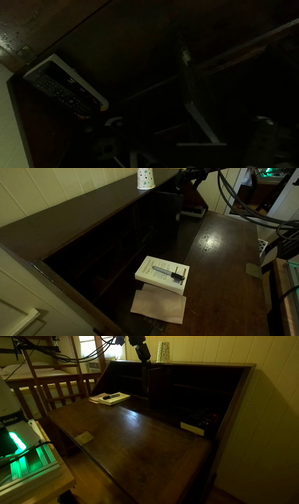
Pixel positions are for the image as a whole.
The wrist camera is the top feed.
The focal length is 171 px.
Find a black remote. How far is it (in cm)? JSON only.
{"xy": [63, 93], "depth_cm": 41.4}
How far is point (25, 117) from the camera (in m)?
0.431
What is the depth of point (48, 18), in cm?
34.9
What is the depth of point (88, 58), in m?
0.411
